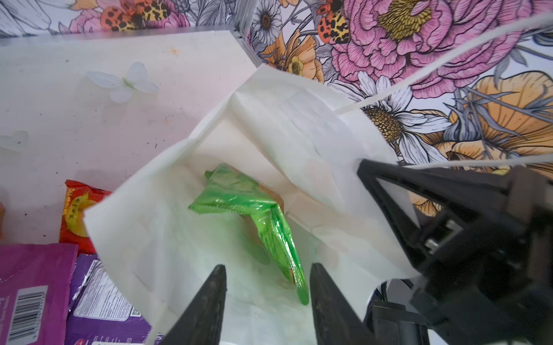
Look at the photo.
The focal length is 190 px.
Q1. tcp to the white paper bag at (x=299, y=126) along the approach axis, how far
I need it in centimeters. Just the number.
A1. 11.1

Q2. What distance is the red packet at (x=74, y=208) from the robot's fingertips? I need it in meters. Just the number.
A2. 0.330

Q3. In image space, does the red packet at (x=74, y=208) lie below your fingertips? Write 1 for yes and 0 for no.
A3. 0

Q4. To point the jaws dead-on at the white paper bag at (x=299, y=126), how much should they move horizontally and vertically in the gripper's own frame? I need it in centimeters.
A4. right 2.6, up 4.0

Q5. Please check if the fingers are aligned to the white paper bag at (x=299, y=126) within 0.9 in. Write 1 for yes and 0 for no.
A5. 0

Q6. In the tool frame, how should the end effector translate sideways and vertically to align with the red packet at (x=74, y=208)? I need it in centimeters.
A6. left 27.7, down 8.5

